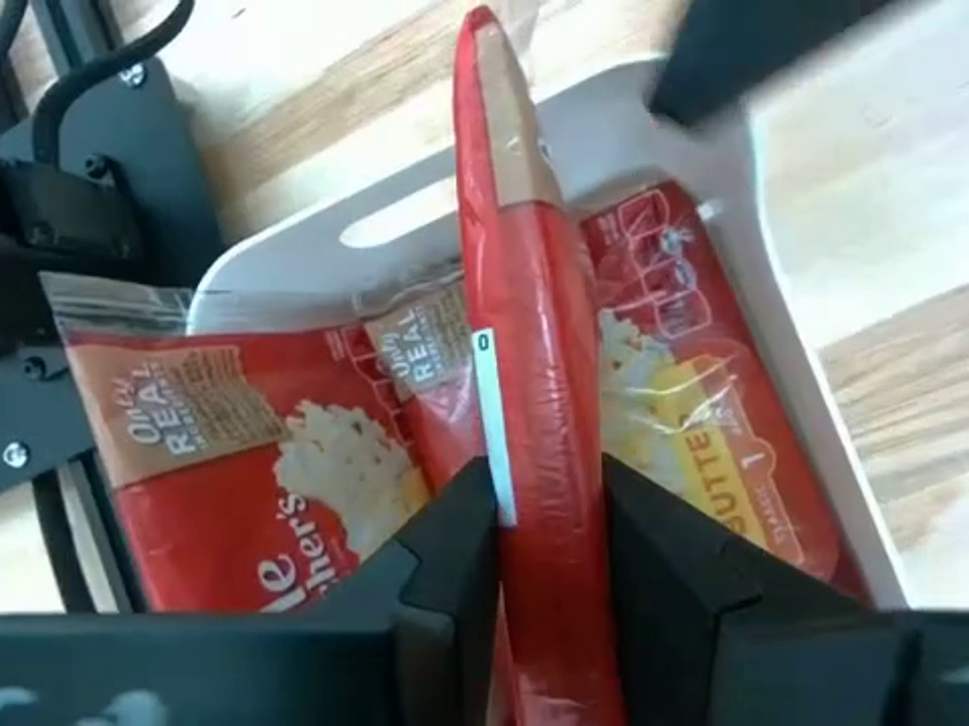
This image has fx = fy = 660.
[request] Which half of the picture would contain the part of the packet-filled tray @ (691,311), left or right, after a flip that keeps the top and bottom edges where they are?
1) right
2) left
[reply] 2) left
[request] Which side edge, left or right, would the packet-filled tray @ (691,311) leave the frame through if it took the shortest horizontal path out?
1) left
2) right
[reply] 2) right
